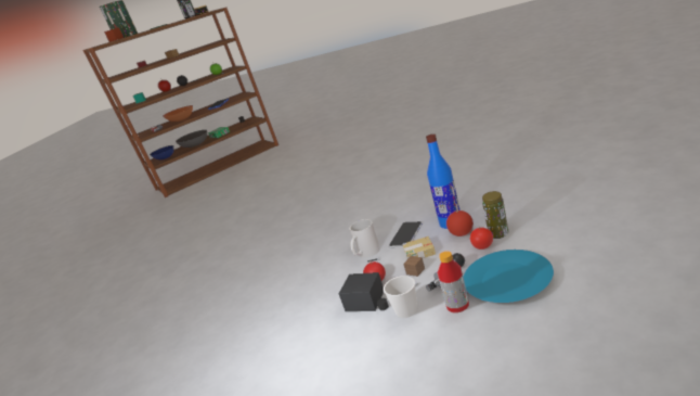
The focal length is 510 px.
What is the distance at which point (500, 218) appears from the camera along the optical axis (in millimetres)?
1430

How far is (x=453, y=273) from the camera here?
1183 mm

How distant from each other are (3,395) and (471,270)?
1367mm

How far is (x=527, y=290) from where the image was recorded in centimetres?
120.9

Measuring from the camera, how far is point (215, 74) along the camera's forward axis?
2.803 metres

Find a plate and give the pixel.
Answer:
[508, 276]

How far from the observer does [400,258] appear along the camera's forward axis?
5.006ft

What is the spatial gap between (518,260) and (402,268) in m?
0.332

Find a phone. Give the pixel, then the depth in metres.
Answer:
[405, 233], 1.635 metres

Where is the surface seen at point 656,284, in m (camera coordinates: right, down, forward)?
(0.696, 0.196, 1.104)

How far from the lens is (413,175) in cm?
206.1

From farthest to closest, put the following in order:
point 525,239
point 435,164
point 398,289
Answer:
point 435,164 → point 525,239 → point 398,289

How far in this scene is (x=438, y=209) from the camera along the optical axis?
1587 mm

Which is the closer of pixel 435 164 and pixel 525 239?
pixel 525 239

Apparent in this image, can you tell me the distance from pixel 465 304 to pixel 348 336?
0.995 feet

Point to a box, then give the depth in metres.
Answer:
[361,292], 1.316 metres

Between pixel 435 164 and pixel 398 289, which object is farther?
pixel 435 164

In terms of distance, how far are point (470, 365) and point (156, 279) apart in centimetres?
126.5

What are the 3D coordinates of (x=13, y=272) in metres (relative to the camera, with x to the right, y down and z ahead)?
(-1.488, 0.336, 2.378)

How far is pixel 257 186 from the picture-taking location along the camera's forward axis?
248.4cm
